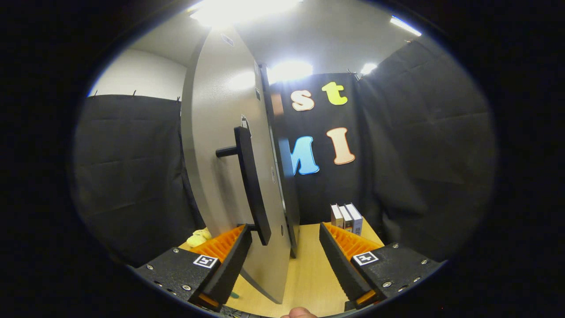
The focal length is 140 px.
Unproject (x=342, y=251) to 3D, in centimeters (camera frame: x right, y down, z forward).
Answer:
(4.1, 7.4, 8.3)

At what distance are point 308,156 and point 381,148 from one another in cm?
53.9

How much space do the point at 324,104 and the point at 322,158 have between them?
0.48m

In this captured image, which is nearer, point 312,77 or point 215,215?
point 215,215

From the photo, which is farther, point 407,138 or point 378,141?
point 378,141

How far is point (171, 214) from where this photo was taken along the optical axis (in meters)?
0.81

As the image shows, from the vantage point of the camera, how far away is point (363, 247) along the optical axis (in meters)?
0.08

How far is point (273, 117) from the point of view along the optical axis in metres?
0.40

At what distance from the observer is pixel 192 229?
3.003 feet

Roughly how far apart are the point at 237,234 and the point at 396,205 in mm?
998

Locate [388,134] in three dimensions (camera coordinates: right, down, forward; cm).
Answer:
(68.7, -23.5, 78.4)

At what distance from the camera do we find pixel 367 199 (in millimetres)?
956

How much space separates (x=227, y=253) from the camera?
84 mm

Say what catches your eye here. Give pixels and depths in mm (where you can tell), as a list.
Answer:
- long black bar handle (251, 186)
- light wooden table (309, 270): 418 mm
- grey cabinet door (220, 145)
- person (299, 313)

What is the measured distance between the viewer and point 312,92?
1.02 meters

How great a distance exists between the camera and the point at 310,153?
104.2 cm

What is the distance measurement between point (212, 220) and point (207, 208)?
1.4cm

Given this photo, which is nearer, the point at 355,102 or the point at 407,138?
the point at 407,138
